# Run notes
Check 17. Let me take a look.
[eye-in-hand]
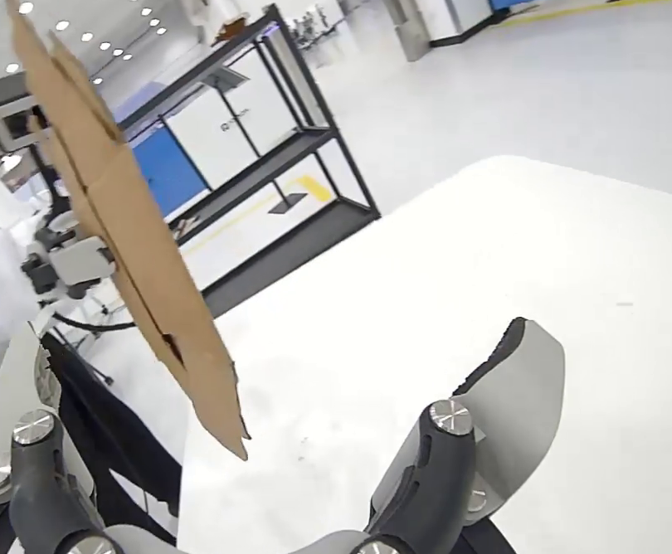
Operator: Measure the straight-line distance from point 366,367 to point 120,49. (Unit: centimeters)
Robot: Roughly 622.2 cm.
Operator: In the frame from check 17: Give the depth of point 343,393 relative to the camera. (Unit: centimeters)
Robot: 42.7 cm.
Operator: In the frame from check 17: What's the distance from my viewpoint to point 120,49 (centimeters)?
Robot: Somewhere near 493.2 cm.
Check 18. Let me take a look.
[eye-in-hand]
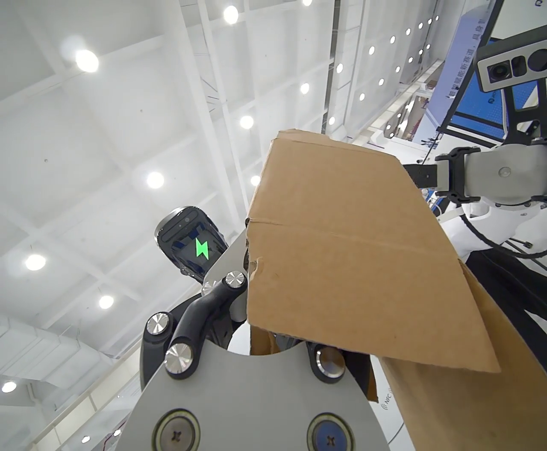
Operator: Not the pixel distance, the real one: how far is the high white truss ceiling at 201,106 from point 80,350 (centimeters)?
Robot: They're about 538.9 cm apart.
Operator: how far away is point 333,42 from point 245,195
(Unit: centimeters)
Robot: approx 406.4 cm
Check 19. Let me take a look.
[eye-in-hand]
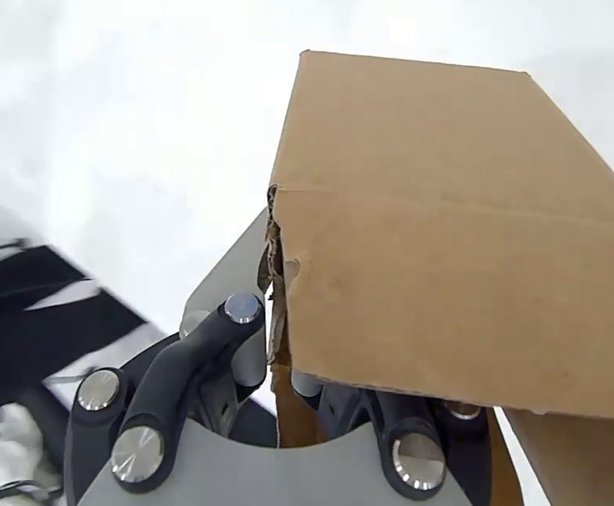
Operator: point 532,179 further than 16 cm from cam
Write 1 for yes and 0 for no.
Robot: 0
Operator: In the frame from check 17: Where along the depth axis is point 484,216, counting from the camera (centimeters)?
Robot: Maybe 55.8 cm.
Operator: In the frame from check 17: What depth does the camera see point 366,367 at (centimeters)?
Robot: Close to 44.2 cm.
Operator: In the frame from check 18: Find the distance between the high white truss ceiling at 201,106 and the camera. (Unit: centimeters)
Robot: 330.0 cm from the camera.
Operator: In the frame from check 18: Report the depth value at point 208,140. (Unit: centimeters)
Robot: Roughly 368.1 cm.
